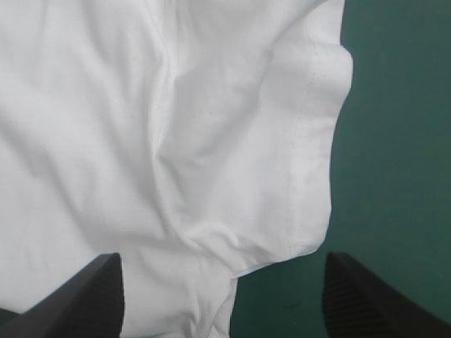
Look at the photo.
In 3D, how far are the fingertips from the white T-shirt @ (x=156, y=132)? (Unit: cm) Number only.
11.9
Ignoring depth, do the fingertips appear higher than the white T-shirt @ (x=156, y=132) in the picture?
no
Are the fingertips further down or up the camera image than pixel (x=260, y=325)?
up
